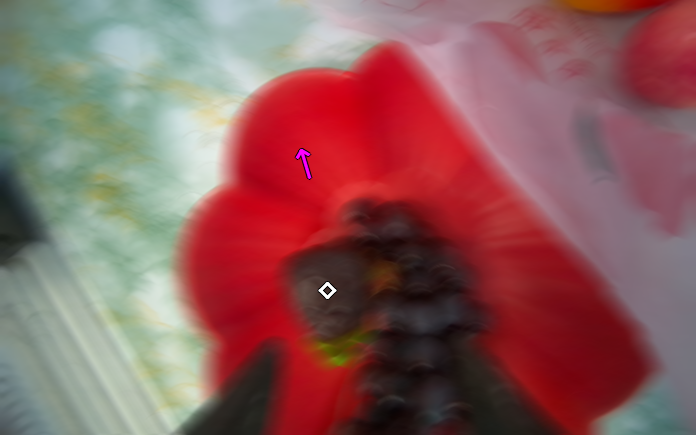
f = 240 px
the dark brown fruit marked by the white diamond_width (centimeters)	4.3
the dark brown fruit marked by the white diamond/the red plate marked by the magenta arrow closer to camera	dark brown fruit
